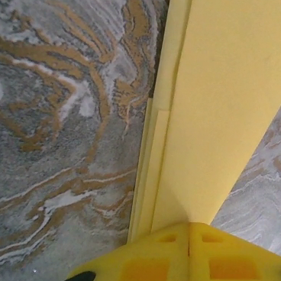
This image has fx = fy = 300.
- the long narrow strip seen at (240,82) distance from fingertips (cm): 5
